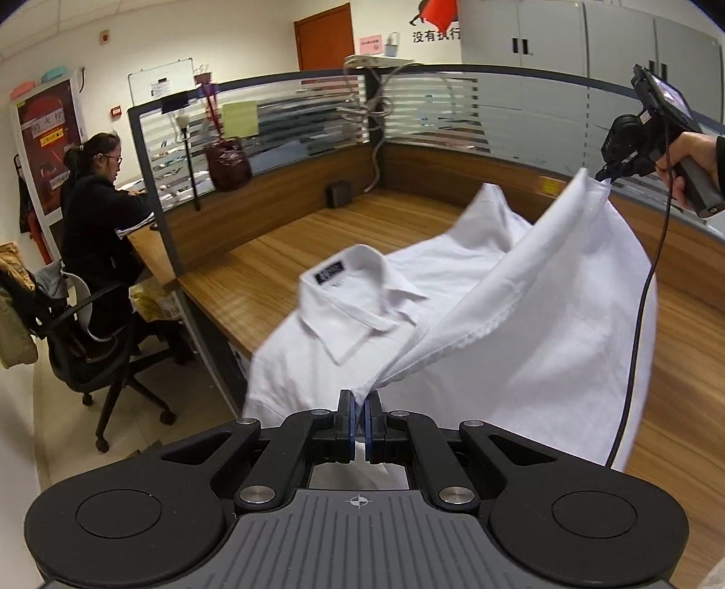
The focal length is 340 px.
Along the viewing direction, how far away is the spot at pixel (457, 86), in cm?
Looks like 56.4 centimeters.

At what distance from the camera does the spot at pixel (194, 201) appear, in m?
I'd say 0.495 meters.

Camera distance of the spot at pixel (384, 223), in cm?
Its depth is about 63.1 centimeters.

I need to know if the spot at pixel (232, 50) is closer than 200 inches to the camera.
yes

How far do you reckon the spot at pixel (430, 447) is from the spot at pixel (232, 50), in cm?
Best guess: 458.0 centimeters.

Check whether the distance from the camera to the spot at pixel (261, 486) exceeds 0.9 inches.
yes

